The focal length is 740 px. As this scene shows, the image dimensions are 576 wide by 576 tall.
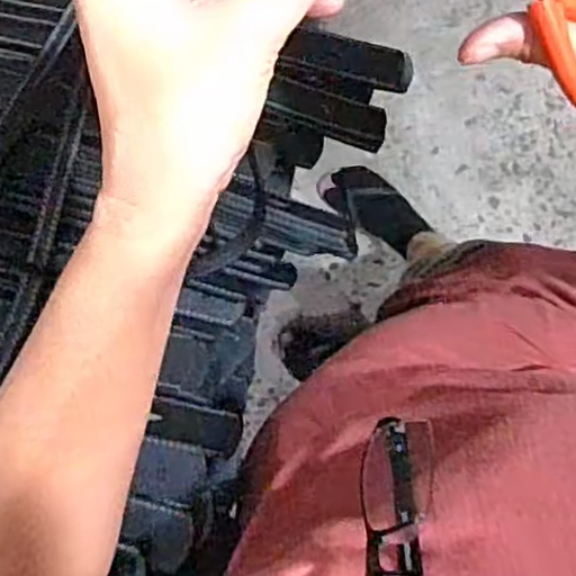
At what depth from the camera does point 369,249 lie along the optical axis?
1325 mm

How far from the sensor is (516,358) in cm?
40.6

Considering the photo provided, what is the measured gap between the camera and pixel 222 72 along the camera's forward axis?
214mm

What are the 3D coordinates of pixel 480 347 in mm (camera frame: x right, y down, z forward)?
(102, 27, 415)

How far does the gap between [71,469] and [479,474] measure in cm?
15.0

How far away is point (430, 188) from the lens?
1.311m

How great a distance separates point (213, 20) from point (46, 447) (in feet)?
0.530

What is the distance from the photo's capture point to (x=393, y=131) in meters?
1.303

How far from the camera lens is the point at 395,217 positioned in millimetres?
1305

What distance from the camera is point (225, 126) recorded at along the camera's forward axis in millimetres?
221

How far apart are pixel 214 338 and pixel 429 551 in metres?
0.207

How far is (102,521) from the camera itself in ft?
1.038

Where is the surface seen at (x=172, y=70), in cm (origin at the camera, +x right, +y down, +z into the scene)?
(-3.4, -6.4, 20.9)

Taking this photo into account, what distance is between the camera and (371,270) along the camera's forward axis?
132.8 cm

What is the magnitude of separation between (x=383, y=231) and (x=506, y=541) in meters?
1.059

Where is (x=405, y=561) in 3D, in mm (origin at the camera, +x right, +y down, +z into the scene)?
(41, 95, 293)
